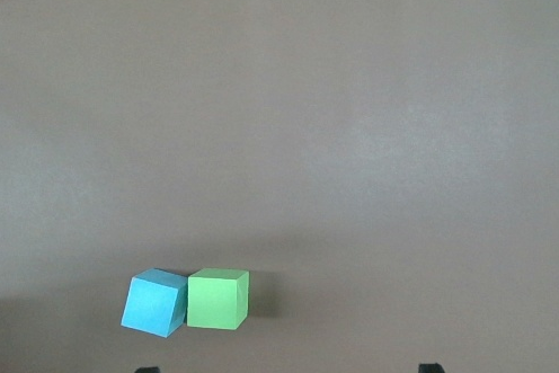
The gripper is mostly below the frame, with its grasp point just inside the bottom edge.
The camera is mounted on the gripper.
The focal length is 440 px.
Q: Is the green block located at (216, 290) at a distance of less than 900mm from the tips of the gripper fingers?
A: Yep.
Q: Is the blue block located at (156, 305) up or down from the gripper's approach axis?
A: To aim directly at the blue block located at (156, 305), the end effector must shift, in its own frame, down.
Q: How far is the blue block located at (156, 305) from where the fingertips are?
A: The separation between the fingertips and the blue block located at (156, 305) measures 405mm.
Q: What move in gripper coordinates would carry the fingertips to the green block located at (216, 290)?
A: In the end effector's own frame, reaching the green block located at (216, 290) takes a move of 108mm left, 72mm down and 345mm forward.
